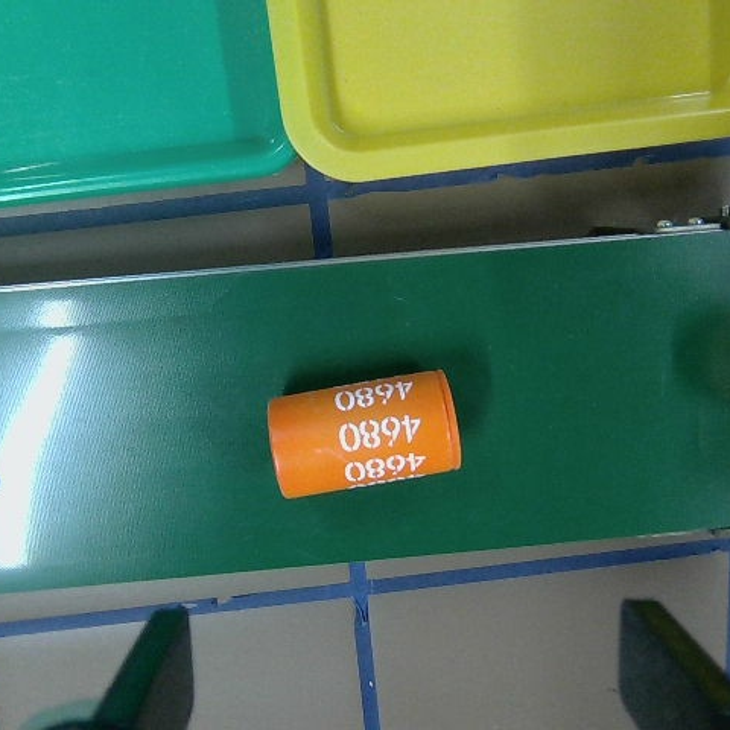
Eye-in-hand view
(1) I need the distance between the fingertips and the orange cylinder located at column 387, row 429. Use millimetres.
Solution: Around 148 millimetres
